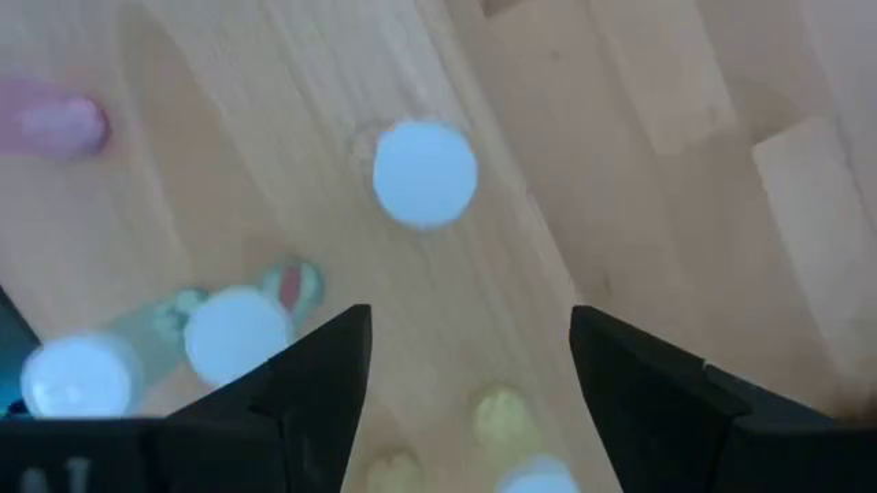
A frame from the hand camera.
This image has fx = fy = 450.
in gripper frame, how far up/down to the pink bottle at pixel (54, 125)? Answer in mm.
In the gripper frame, the vertical correction needed to align with the pink bottle at pixel (54, 125) is 42 millimetres up.
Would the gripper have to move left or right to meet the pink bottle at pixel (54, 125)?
My answer: left.
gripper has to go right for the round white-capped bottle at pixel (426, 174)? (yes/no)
No.
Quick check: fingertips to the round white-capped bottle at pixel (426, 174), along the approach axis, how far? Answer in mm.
12 millimetres in the pointing direction.
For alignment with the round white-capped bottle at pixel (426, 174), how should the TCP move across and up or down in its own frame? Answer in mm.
Move the gripper 14 millimetres to the left and 34 millimetres up.
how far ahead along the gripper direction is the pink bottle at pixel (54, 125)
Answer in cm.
4.9 centimetres in the pointing direction.
